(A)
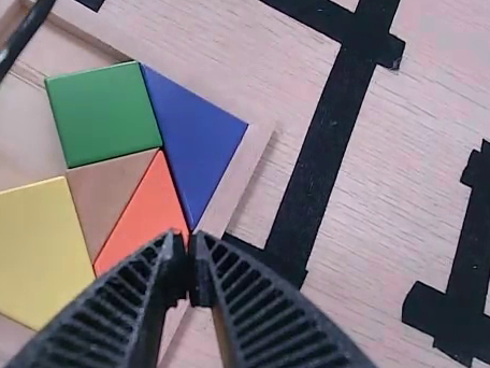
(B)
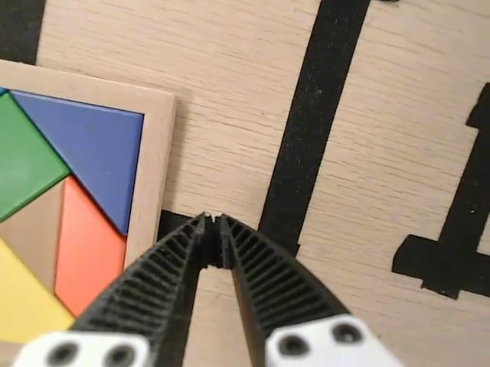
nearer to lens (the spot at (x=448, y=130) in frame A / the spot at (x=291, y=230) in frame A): The spot at (x=291, y=230) in frame A.
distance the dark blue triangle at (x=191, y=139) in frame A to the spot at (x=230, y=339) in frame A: 11 cm.
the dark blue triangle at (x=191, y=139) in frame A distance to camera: 19 cm.
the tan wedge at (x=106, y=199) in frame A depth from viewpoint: 17 cm.
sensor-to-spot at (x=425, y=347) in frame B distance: 16 cm.
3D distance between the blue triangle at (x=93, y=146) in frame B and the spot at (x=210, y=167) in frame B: 5 cm.
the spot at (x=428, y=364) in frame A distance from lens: 20 cm.
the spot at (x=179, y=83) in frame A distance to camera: 19 cm.
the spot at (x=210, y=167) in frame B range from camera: 14 cm.
